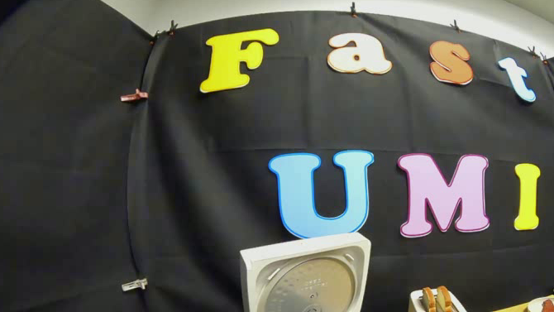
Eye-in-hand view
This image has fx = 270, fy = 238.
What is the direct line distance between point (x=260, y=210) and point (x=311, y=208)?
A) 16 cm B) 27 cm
A
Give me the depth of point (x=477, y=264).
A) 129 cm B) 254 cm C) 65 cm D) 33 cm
C
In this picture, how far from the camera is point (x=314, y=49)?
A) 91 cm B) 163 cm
A
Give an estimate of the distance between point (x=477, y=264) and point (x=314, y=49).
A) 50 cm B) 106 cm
B
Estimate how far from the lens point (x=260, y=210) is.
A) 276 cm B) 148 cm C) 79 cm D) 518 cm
C
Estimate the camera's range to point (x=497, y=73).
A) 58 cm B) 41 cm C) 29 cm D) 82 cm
D
